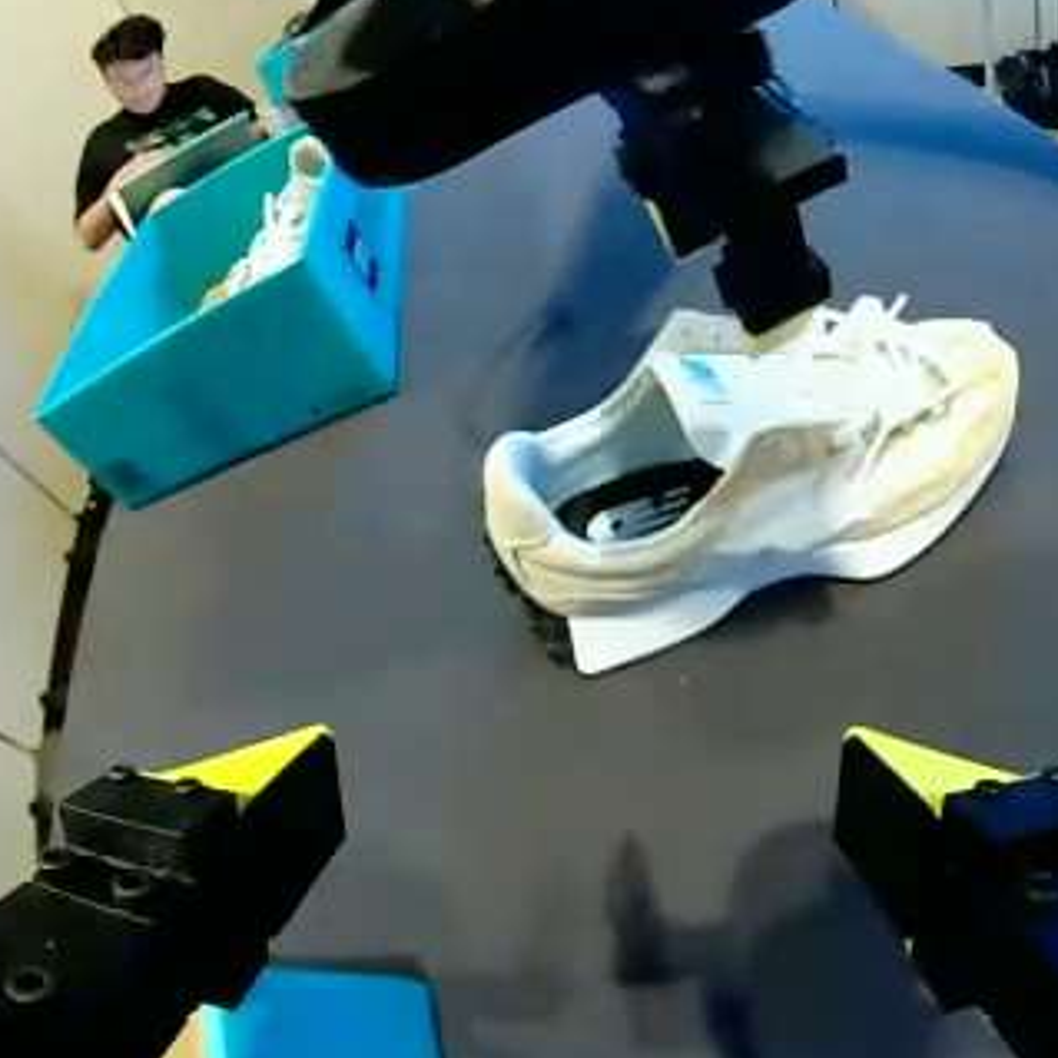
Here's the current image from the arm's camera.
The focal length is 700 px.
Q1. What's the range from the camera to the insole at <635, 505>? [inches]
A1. 13.6

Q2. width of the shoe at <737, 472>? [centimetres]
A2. 12.5

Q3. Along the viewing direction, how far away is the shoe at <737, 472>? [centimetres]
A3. 27.2

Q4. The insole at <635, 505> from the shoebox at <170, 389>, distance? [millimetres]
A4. 379

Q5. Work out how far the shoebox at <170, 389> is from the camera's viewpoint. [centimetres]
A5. 47.1

